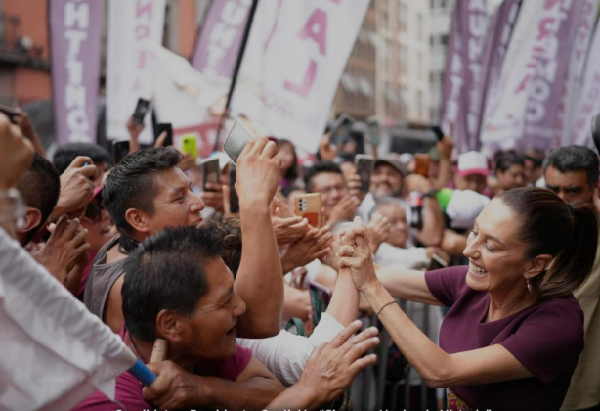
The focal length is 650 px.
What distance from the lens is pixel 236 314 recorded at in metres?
2.00

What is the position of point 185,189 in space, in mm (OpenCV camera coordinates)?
(-465, -65, 2625)

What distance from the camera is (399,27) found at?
4881cm

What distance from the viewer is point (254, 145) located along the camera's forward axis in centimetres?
208

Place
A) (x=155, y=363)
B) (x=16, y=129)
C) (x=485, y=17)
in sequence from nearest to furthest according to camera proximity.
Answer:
(x=16, y=129), (x=155, y=363), (x=485, y=17)

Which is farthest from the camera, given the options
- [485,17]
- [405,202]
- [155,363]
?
[485,17]

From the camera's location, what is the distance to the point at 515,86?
8.20 m

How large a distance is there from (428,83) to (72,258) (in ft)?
177

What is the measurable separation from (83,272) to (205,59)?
4665mm

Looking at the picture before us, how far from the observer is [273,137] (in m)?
5.77

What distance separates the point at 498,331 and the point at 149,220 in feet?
4.62

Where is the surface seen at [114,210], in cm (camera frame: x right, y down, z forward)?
(-75, 2, 262)

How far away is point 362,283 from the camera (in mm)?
2398

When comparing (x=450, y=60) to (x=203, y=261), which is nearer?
(x=203, y=261)

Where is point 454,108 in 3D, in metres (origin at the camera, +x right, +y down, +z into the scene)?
(2.39, -1.50, 9.98)

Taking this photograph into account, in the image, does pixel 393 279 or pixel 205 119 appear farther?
pixel 205 119

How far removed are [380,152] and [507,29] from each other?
21.4 m

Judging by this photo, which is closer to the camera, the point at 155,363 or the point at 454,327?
the point at 155,363

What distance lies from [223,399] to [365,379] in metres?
2.30

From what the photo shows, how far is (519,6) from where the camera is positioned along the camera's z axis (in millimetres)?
9281

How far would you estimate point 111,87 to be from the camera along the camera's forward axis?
7039 millimetres

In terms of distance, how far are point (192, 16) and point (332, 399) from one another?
22.5m

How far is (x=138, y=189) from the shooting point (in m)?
2.57
